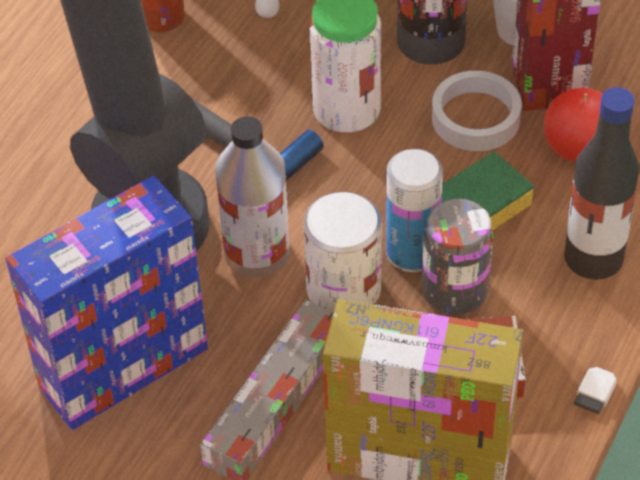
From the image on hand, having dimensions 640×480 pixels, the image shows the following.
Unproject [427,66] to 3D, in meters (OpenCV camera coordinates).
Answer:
(0.118, -0.191, 1.999)

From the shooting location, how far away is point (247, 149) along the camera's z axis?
1.70 m

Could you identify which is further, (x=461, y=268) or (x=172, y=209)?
(x=461, y=268)

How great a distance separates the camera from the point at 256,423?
1.67 meters

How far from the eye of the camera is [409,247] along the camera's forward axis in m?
1.79

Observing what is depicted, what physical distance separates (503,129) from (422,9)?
157 mm

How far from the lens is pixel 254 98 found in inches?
77.78

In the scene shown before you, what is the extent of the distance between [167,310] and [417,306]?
10.36 inches

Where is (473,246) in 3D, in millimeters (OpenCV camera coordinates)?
(144, 6, 1706)

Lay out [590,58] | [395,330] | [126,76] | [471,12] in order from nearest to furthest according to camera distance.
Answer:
[395,330] → [126,76] → [590,58] → [471,12]

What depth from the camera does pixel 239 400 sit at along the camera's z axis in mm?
1685

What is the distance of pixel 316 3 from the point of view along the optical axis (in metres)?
1.85

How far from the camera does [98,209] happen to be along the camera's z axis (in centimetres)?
161.7

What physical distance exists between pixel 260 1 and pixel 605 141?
519 millimetres

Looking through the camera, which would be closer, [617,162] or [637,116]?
[617,162]

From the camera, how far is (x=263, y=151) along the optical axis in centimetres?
171.4

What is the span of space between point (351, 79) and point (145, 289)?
366mm
